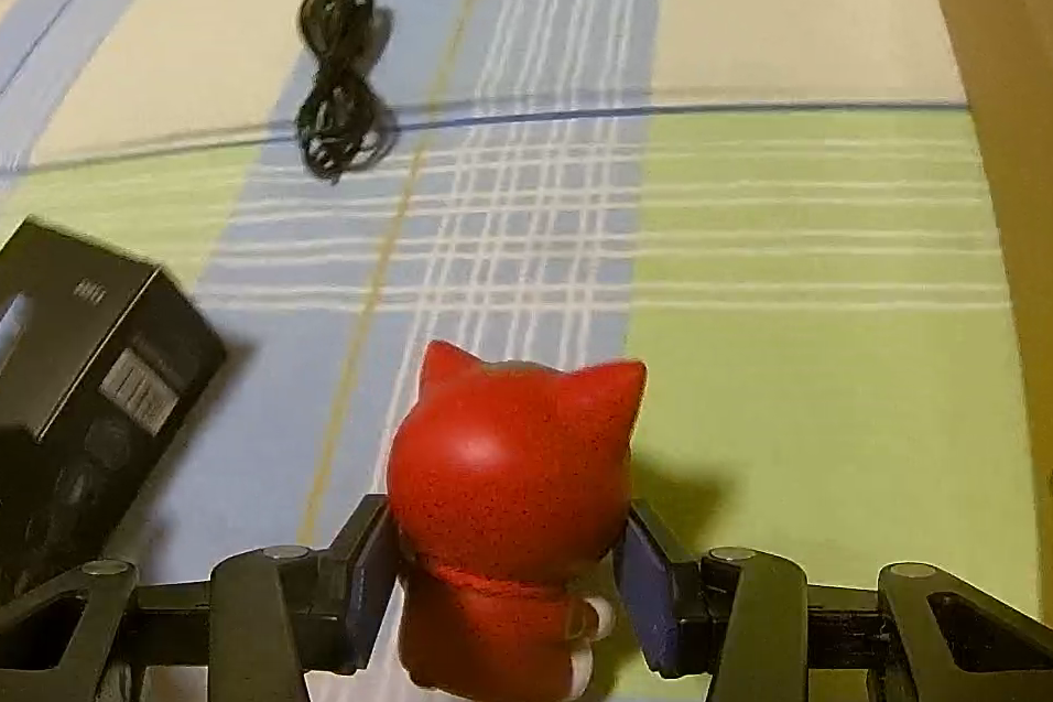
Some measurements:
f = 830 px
Prompt: How long is the red cat figurine at column 510, row 461 in actual size? Write numbers in words.
Response: Fifty-five millimetres.

Prompt: Range to the red cat figurine at column 510, row 461? Write numbers in words.
Response: One hundred twenty millimetres.

Prompt: Determine whether the red cat figurine at column 510, row 461 is narrower than 14 millimetres. True or false?
Response: False.

